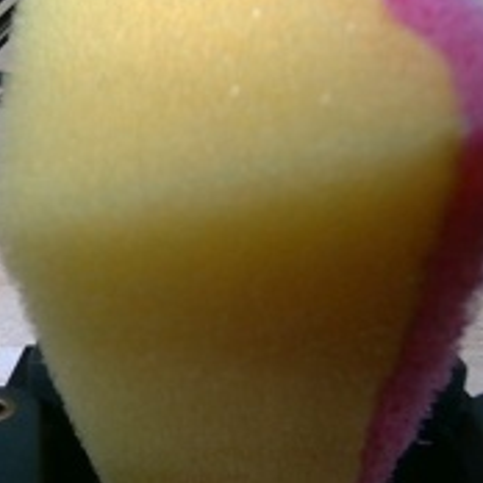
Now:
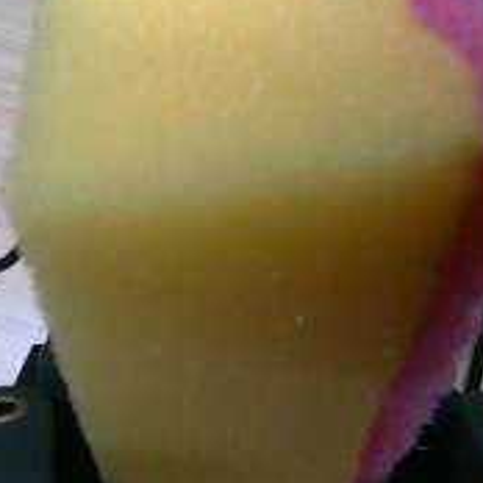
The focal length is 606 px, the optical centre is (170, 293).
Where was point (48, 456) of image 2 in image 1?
on the gripper
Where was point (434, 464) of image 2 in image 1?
on the gripper
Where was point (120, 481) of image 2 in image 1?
on the gripper
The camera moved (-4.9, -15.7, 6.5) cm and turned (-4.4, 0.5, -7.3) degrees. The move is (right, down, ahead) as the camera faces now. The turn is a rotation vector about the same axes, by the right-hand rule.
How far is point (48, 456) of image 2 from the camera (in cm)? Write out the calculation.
In image 1: it moves with the camera, so can't triangulate
Estimated depth ≈ 6.7 cm
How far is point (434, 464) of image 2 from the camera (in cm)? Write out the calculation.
In image 1: it moves with the camera, so can't triangulate
Estimated depth ≈ 7.9 cm
